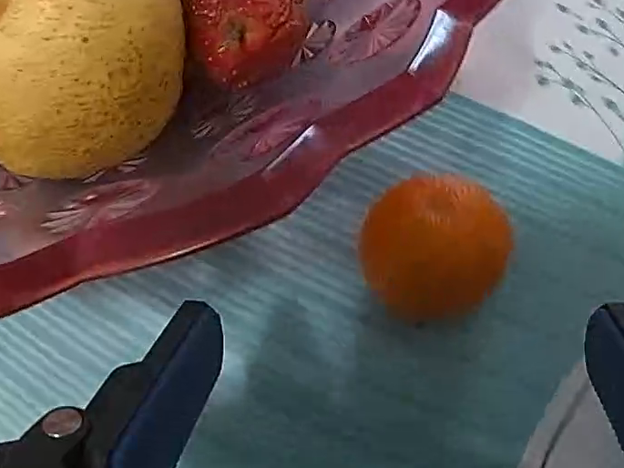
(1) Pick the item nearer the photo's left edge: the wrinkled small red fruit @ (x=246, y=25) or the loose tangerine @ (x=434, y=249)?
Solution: The wrinkled small red fruit.
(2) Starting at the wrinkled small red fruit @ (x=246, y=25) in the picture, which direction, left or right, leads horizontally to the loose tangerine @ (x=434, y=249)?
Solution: Right.
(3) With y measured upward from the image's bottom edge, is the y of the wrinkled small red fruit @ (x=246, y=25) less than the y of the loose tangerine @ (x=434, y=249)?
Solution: No.
